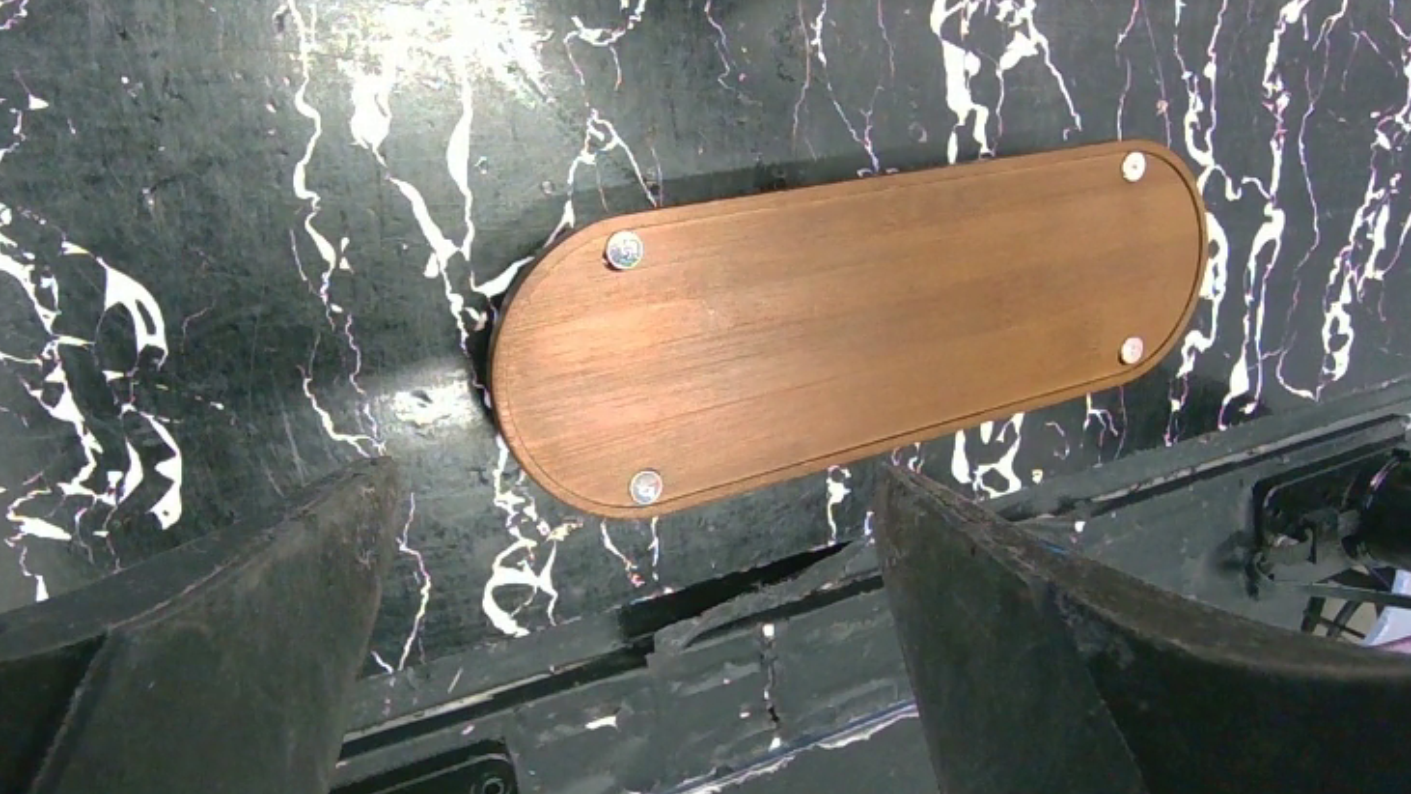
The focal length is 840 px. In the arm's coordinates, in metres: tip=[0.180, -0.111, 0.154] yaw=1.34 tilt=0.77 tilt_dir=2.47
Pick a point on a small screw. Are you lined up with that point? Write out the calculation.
Small screw: at (622, 250)
Where the gripper would land if lowered straight down: (495, 368)
Gap right in the image ≈ 0.040 m
Gap up in the image ≈ 0.035 m
Image right, in the arm's axes = (cos(yaw), sin(yaw)) = (cos(1.34), sin(1.34)) = (0.229, 0.973)
Image up, in the arm's axes = (-sin(yaw), cos(yaw)) = (-0.973, 0.229)
Move = gap right · image right + gap up · image up = 0.040 · (0.229, 0.973) + 0.035 · (-0.973, 0.229) = (-0.025, 0.047) m
Target = tip + move = (0.180, -0.111) + (-0.025, 0.047) = (0.155, -0.064) m
Length of the move = √((-0.025)² + 0.047²) = 0.053 m
Lined up (within 0.02 m)? 0.053 ≥ 0.02, so no
